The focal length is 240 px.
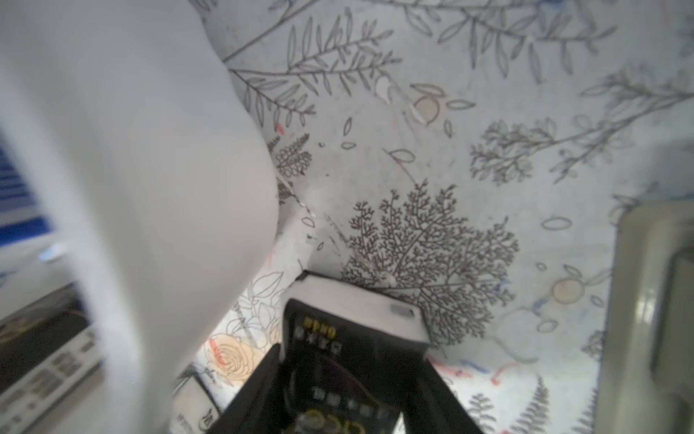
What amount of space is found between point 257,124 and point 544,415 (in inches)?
5.84

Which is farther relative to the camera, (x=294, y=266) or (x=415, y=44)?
(x=294, y=266)

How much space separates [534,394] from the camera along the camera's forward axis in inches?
3.63

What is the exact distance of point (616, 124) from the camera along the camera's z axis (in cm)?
6.6

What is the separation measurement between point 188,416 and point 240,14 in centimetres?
15.9

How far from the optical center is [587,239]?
7.5 centimetres

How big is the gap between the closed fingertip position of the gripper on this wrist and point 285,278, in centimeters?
3.7

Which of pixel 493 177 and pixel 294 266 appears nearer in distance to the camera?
pixel 493 177

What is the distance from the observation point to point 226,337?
11.4cm

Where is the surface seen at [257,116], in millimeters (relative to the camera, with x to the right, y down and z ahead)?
(-30, -32, 84)

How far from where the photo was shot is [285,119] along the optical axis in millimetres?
82

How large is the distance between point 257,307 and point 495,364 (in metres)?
0.097

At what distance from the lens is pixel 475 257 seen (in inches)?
3.25

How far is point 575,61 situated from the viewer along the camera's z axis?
0.064m

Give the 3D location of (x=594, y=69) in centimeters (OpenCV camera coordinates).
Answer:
(6.6, -3.6, 6.4)

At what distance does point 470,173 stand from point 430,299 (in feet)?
0.144

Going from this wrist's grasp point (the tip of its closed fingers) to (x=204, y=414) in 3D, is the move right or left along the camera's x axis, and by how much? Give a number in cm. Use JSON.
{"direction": "left", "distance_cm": 7.0}

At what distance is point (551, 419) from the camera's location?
9.4 cm

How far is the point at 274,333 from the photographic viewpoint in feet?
0.354

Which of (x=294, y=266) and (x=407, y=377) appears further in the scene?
(x=294, y=266)

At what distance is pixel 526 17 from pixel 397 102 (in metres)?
0.037

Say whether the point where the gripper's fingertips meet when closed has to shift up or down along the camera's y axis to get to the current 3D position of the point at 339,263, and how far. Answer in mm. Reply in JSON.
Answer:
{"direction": "up", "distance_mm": 34}

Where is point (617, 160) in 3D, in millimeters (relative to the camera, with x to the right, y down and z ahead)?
(77, -15, 68)

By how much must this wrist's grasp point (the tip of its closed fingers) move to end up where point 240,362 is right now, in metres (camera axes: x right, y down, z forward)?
(-0.050, 0.014, 0.021)

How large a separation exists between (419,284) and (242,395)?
0.064 meters
